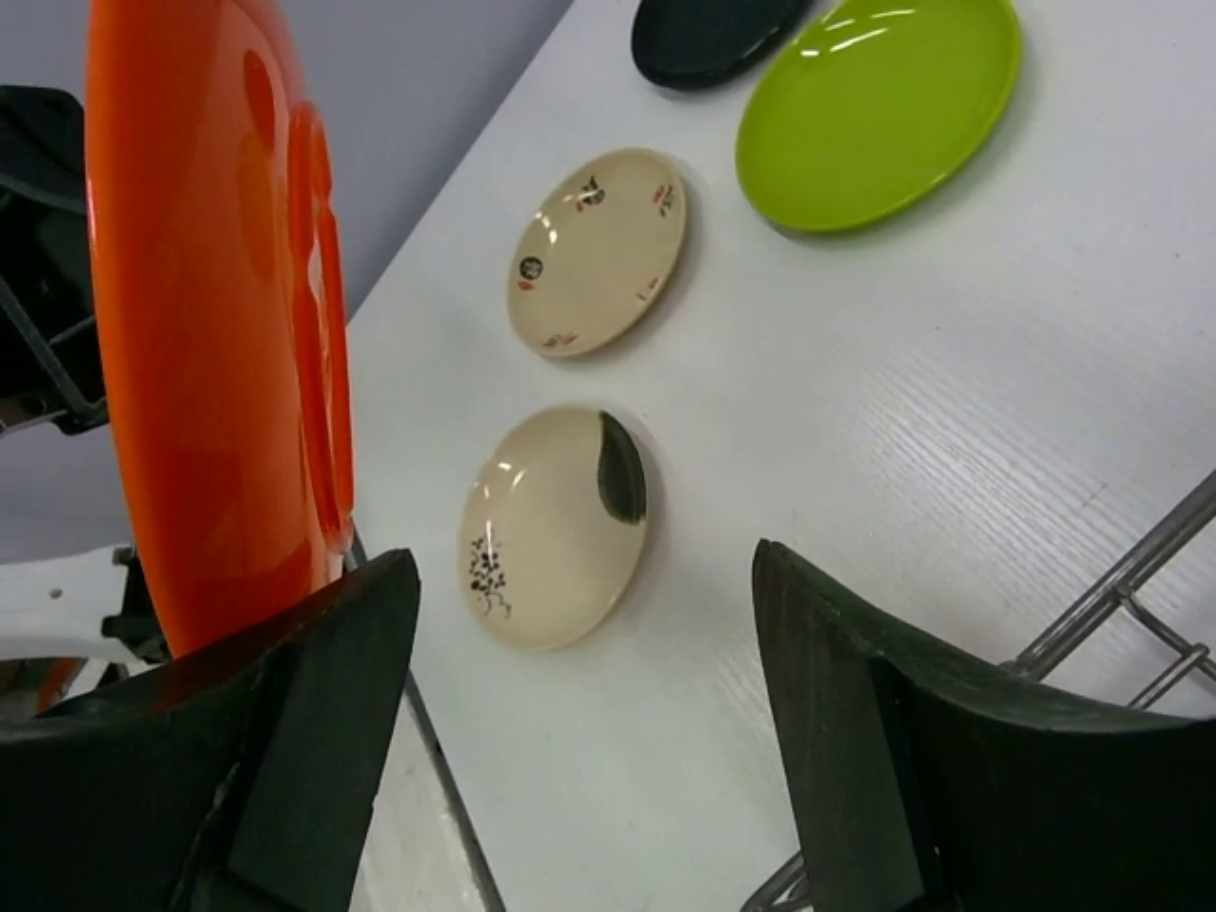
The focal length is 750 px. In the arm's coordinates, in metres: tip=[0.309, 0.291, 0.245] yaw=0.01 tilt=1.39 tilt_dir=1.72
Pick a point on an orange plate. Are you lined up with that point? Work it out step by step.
Orange plate: pixel (217, 270)
Spot straight below the gripper: (585, 557)
Error right in the picture ≈ 0.002 m
Error up in the picture ≈ 0.017 m
Picture right, in the arm's axes = (cos(yaw), sin(yaw)) = (cos(0.01), sin(0.01)) = (1.000, 0.010)
Picture up, in the arm's axes = (-sin(yaw), cos(yaw)) = (-0.010, 1.000)
Move = error right × picture right + error up × picture up = 0.002 × (1.000, 0.010) + 0.017 × (-0.010, 1.000) = (0.002, 0.017) m
Target = tip + move = (0.309, 0.291) + (0.002, 0.017) = (0.311, 0.308) m
Distance to move = √(0.002² + 0.017²) = 0.017 m
Lined up (within 0.02 m)? 0.017 < 0.02, so yes
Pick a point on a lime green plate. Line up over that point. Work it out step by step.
Lime green plate: pixel (888, 94)
Spot straight below the gripper: (585, 557)
Error right in the picture ≈ 0.049 m
Error up in the picture ≈ 0.299 m
Picture right, in the arm's axes = (cos(yaw), sin(yaw)) = (cos(0.01), sin(0.01)) = (1.000, 0.010)
Picture up, in the arm's axes = (-sin(yaw), cos(yaw)) = (-0.010, 1.000)
Move = error right × picture right + error up × picture up = 0.049 × (1.000, 0.010) + 0.299 × (-0.010, 1.000) = (0.046, 0.299) m
Target = tip + move = (0.309, 0.291) + (0.046, 0.299) = (0.355, 0.590) m
Distance to move = √(0.046² + 0.299²) = 0.303 m
Lined up to begin with (within 0.02 m)? 0.303 ≥ 0.02, so no
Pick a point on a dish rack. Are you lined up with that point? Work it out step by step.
Dish rack: pixel (1036, 660)
Spot straight below the gripper: (585, 557)
Error right in the picture ≈ 0.054 m
Error up in the picture ≈ -0.005 m
Picture right, in the arm's axes = (cos(yaw), sin(yaw)) = (cos(0.01), sin(0.01)) = (1.000, 0.010)
Picture up, in the arm's axes = (-sin(yaw), cos(yaw)) = (-0.010, 1.000)
Move = error right × picture right + error up × picture up = 0.054 × (1.000, 0.010) + (-0.005) × (-0.010, 1.000) = (0.054, -0.004) m
Target = tip + move = (0.309, 0.291) + (0.054, -0.004) = (0.363, 0.287) m
Distance to move = √(0.054² + (-0.004)²) = 0.054 m
Lined up (within 0.02 m)? 0.054 ≥ 0.02, so no
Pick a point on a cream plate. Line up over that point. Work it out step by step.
Cream plate: pixel (555, 512)
Spot straight below the gripper: (585, 557)
Error right in the picture ≈ -0.197 m
Error up in the picture ≈ 0.131 m
Picture right, in the arm's axes = (cos(yaw), sin(yaw)) = (cos(0.01), sin(0.01)) = (1.000, 0.010)
Picture up, in the arm's axes = (-sin(yaw), cos(yaw)) = (-0.010, 1.000)
Move = error right × picture right + error up × picture up = -0.197 × (1.000, 0.010) + 0.131 × (-0.010, 1.000) = (-0.198, 0.129) m
Target = tip + move = (0.309, 0.291) + (-0.198, 0.129) = (0.111, 0.420) m
Distance to move = √((-0.198)² + 0.129²) = 0.236 m
Lined up to begin with (within 0.02 m)? 0.236 ≥ 0.02, so no
